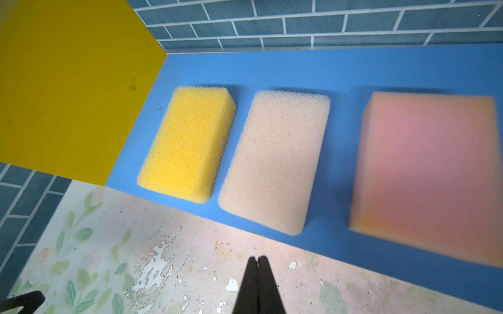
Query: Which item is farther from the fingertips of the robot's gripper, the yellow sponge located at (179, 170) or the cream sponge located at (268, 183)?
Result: the yellow sponge
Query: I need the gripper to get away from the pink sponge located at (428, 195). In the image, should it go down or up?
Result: down
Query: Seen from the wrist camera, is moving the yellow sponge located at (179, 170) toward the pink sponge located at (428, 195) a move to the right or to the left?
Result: right
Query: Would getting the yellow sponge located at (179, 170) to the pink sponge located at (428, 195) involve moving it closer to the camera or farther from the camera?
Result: closer
